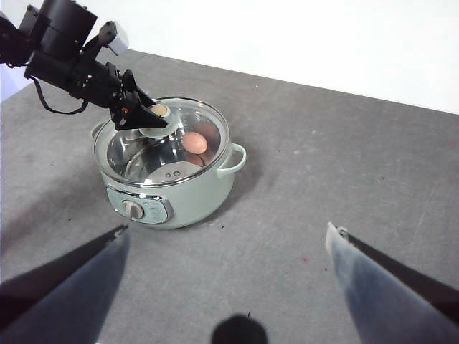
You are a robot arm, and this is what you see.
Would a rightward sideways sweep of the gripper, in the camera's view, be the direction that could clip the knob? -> No.
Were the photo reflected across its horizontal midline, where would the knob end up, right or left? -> Left.
